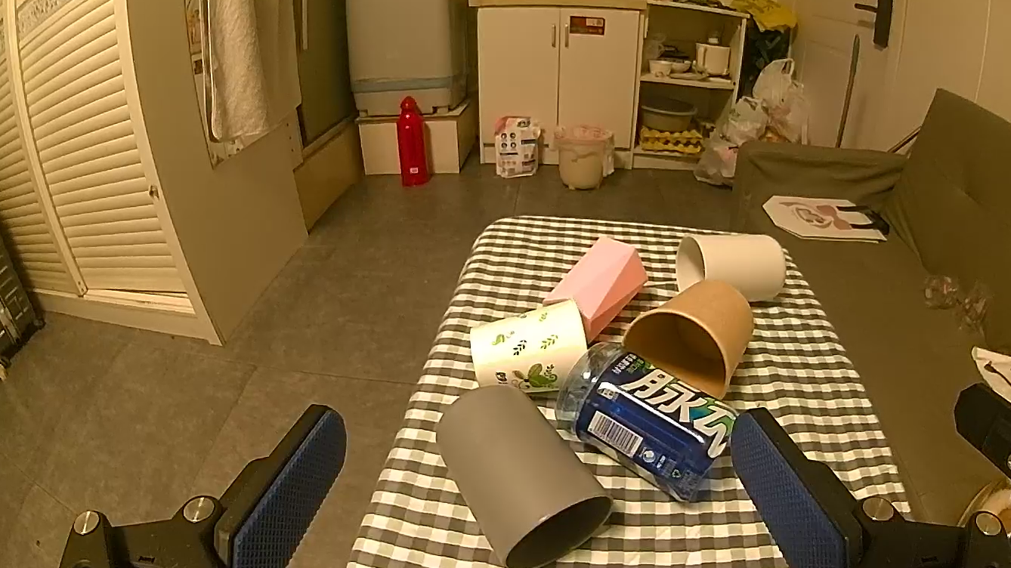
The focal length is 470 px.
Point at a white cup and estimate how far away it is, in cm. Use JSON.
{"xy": [734, 265], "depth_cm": 41.6}
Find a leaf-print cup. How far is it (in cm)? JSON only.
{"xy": [530, 354], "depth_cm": 32.4}
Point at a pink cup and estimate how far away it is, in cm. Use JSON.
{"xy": [598, 282], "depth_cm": 39.9}
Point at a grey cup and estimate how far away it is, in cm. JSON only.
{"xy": [519, 475], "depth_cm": 22.7}
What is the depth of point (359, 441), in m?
0.88
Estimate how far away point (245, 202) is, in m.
1.18
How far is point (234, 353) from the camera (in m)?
1.06
